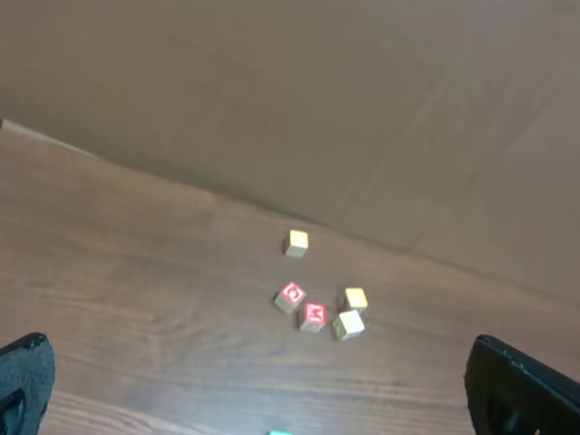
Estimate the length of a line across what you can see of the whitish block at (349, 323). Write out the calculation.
True span ≈ 4.3 cm
Edges: (334, 330), (361, 319)
Apparent span = sqrt((361 - 334)^2 + (330 - 319)^2) = 29 px
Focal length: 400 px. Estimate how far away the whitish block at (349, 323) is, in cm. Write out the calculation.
Distance = focal length * true span / apparent span = 400 * 4.3 / 29 = 59.3 cm
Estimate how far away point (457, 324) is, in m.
0.67
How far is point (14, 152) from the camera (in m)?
0.65
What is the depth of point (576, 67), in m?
0.47
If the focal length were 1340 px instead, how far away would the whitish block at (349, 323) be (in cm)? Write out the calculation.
Distance = focal length * true span / apparent span = 1340 * 4.3 / 29 = 198.7 cm
